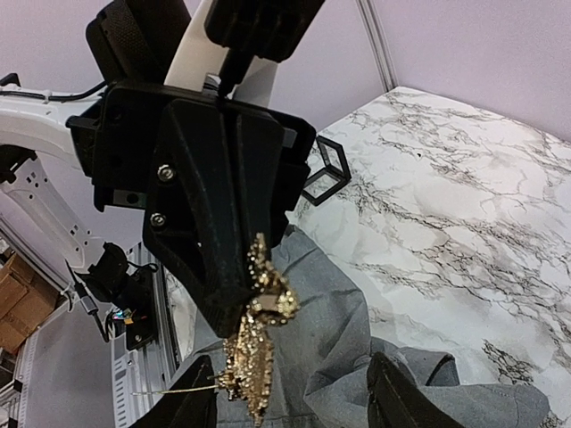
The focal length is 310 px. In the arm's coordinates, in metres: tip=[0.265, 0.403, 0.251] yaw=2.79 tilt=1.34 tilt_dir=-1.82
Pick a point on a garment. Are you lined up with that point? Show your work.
Garment: at (312, 403)
Going straight down, the gripper lands at: (290, 369)
Error right in the picture ~ -0.033 m (measured in the arm's xy plane; from this camera angle, the point appears right of the landing spot)
Error up in the picture ~ 0.020 m (measured in the arm's xy plane; from this camera angle, the point appears below the landing spot)
Picture right, in the arm's axes = (cos(yaw), sin(yaw)) = (cos(2.79), sin(2.79)) = (-0.939, 0.344)
Picture up, in the arm's axes = (-sin(yaw), cos(yaw)) = (-0.344, -0.939)
Move = error right * picture right + error up * picture up = -0.033 * (-0.939, 0.344) + 0.020 * (-0.344, -0.939) = (0.024, -0.030) m
Goal = tip + move = (0.265, 0.403) + (0.024, -0.030) = (0.289, 0.373) m
Length of the move = sqrt(0.024**2 + (-0.030)**2) = 0.038 m
Lined up (within 0.02 m)? 0.038 >= 0.02, so no
